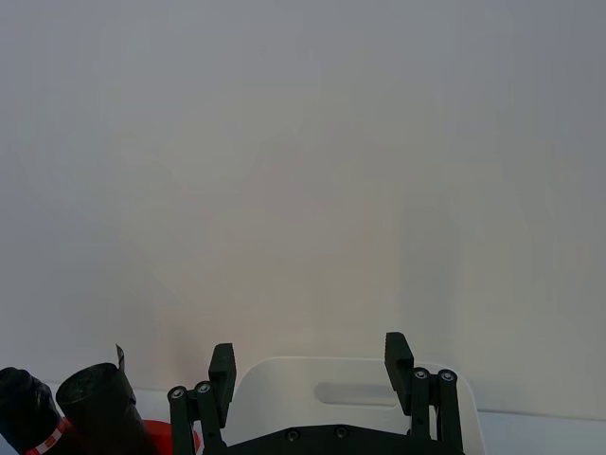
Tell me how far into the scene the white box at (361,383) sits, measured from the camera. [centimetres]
I'd estimate 35.0 centimetres.
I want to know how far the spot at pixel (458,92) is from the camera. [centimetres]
About 25.6 centimetres from the camera.
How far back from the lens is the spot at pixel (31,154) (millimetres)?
It's roughly 356 millimetres from the lens.
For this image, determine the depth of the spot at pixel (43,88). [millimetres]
It's roughly 320 millimetres from the lens.
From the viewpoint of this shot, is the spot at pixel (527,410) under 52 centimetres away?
Yes.
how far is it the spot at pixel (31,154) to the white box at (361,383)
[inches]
approx 15.1 inches
